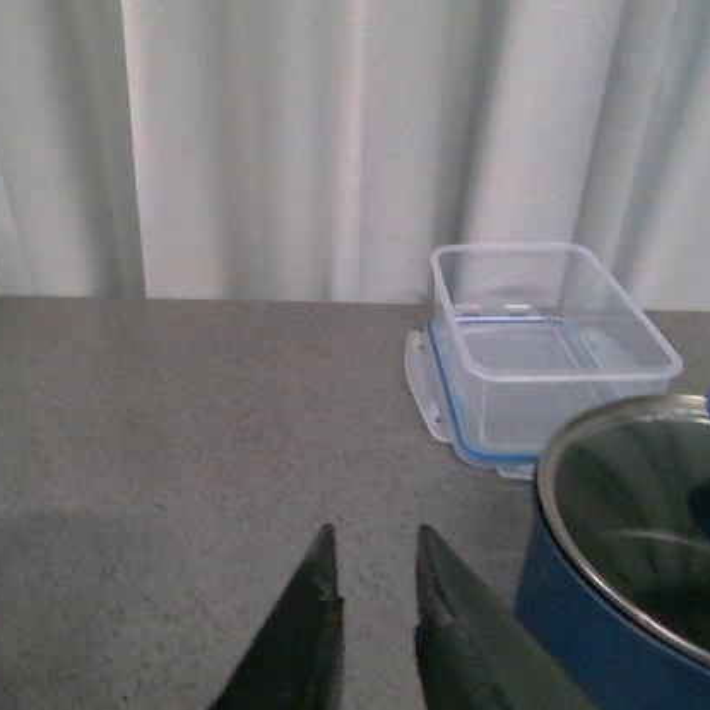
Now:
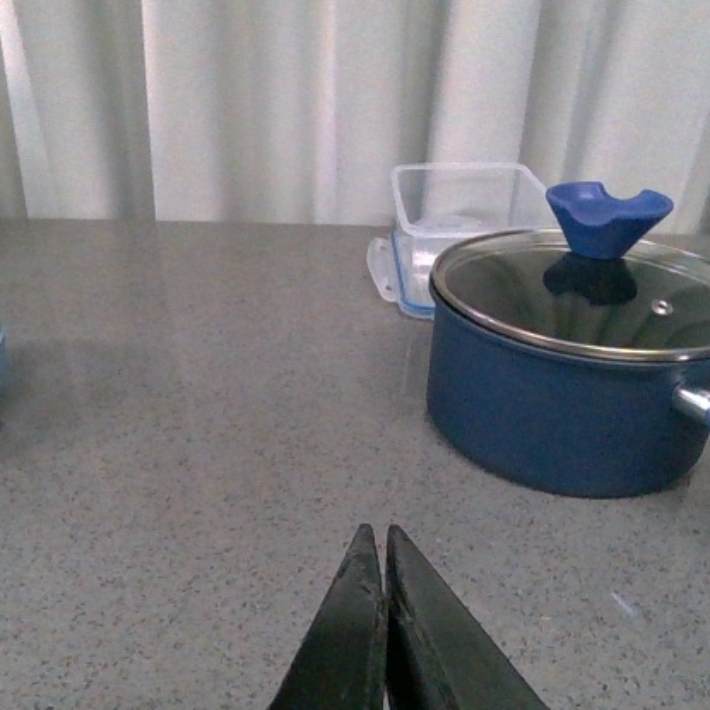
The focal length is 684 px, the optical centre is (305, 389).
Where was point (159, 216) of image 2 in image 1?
[151, 292]
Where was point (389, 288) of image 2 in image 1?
[439, 420]
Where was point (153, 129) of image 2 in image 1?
[141, 196]
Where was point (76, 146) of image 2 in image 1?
[50, 216]
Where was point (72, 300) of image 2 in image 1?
[50, 435]
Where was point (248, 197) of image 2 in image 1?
[254, 269]
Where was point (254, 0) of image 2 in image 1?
[261, 48]
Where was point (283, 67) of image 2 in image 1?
[295, 125]
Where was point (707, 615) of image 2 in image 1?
out of view
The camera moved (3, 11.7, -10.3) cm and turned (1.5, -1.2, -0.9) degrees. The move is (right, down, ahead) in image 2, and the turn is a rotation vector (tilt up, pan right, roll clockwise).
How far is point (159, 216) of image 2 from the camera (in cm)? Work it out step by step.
Same point in image 1: (151, 292)
Lens distortion: small
Corrected for the turn = (151, 292) rotated by (-1.5, 1.2, 0.9) degrees = (168, 308)
Parallax in y = 308 - 216 = 92 px
Pixels from centre = 308 - 389 = -81 px
Depth = (focal length * move down - pixels from centre * move ahead) / parallax = (684 * 11.7 - (-81) * (-10.3)) / 92 = (8002.8 - 834.3) / 92 = 7168.5 / 92 = 77.9 cm
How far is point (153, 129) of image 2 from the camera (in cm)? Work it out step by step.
Same point in image 1: (141, 196)
Lens distortion: small
Corrected for the turn = (141, 196) rotated by (-1.5, 1.2, 0.9) degrees = (160, 214)
Parallax in y = 214 - 129 = 85 px
Pixels from centre = 214 - 389 = -175 px
Depth = (focal length * move down - pixels from centre * move ahead) / parallax = (684 * 11.7 - (-175) * (-10.3)) / 85 = (8002.8 - 1802.5) / 85 = 6200.3 / 85 = 72.9 cm
